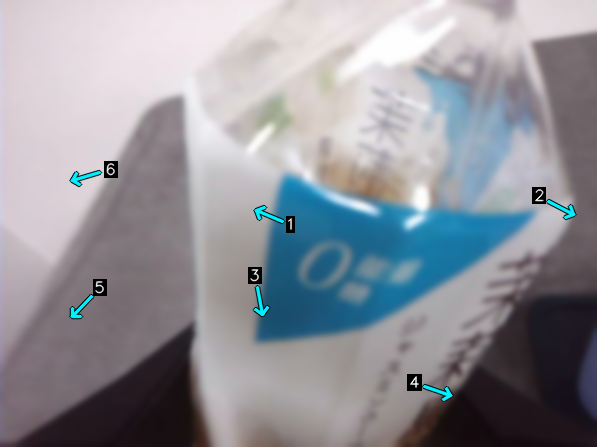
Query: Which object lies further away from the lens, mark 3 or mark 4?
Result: mark 4
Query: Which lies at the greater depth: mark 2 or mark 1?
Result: mark 2
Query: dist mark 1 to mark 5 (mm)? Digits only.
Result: 552
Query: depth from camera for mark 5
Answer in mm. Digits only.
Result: 526
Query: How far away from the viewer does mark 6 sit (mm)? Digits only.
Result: 821
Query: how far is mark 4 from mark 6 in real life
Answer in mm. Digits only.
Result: 887
